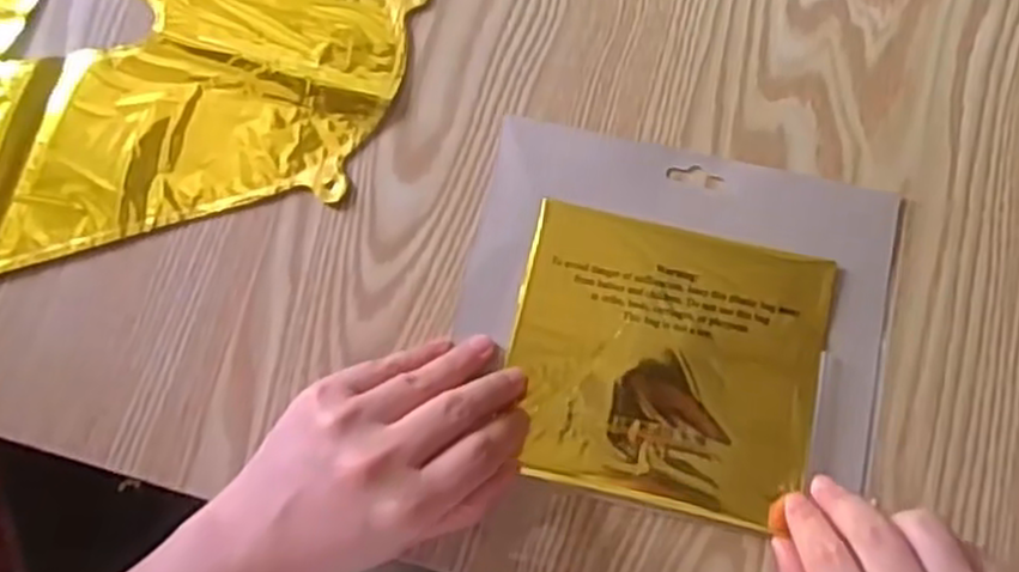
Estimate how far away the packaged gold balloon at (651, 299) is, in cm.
40.7
